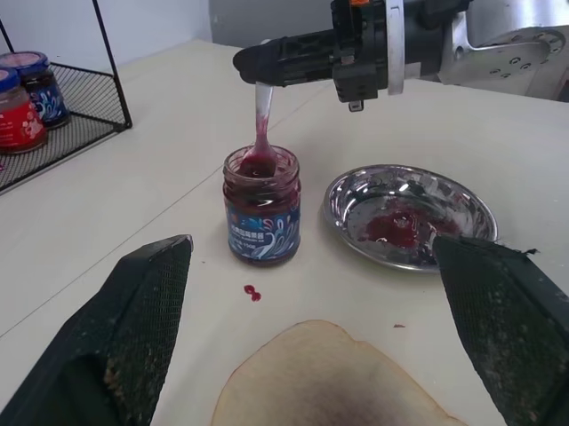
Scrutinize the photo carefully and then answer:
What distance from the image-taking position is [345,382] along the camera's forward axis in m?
0.19

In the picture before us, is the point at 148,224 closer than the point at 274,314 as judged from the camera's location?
No

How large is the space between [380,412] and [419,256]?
0.14m

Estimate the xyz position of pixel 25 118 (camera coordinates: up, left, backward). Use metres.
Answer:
(0.109, 0.286, -0.386)

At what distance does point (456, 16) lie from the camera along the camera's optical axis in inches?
7.94

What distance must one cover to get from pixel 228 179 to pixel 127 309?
0.573ft

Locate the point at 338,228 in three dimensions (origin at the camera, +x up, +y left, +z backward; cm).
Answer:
(-1.0, -4.3, -27.6)

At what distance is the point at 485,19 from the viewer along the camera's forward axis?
19.7 centimetres

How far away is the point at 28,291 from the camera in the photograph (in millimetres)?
253

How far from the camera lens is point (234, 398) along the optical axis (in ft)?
0.60

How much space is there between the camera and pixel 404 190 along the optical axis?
1.100ft

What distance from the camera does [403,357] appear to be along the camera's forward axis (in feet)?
0.71

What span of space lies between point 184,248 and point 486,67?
0.22m

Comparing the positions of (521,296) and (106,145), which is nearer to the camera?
(521,296)

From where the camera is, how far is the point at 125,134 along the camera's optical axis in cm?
44.0

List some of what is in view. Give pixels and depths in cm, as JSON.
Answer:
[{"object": "open jam jar", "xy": [262, 204], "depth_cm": 23.2}, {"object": "spoon", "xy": [262, 123], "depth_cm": 25.2}]

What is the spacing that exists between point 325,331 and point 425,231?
0.468ft

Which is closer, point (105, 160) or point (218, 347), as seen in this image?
point (218, 347)
